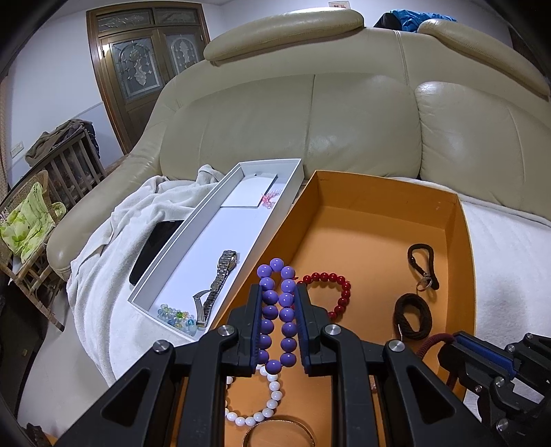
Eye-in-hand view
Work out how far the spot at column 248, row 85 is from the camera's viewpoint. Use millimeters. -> 454 mm
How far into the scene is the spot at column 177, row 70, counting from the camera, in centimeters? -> 219.1 cm
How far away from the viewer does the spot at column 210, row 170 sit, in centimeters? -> 43.8 cm
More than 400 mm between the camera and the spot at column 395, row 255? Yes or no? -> no
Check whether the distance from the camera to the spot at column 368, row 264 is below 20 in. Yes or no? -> yes
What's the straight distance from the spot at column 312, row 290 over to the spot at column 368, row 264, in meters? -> 0.070 m
